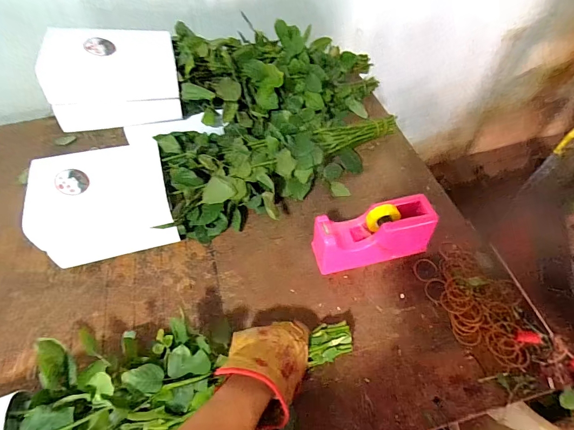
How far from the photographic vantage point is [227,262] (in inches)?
24.42

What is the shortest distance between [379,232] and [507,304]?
0.236 metres

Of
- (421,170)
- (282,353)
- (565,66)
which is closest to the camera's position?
(282,353)

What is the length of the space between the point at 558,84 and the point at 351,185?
142.7 centimetres

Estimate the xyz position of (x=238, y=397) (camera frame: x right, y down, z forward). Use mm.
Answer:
(-50, 188, 347)

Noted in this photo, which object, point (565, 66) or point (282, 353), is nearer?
point (282, 353)

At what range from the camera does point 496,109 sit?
1.499 meters

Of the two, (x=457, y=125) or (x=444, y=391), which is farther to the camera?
(x=457, y=125)

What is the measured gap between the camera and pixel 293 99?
730 millimetres

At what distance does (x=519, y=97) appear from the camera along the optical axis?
1498 mm

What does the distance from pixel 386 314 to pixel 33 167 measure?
0.636 m

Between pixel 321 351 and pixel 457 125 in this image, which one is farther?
pixel 457 125

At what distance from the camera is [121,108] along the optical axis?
61.8 centimetres

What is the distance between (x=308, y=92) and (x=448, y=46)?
2.824 ft

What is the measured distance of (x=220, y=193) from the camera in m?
0.609

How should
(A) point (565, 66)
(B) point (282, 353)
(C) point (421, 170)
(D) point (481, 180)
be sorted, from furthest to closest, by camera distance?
(D) point (481, 180), (A) point (565, 66), (C) point (421, 170), (B) point (282, 353)

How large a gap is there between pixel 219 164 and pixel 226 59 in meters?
0.199

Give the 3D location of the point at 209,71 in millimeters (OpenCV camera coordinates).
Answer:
(-150, -281, 657)

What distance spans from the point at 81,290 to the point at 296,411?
42.2 cm

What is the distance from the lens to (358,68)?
31.72 inches

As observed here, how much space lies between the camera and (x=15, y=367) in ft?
1.715

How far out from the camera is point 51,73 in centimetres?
54.8

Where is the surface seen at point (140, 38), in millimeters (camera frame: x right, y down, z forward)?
(-271, -328, 624)
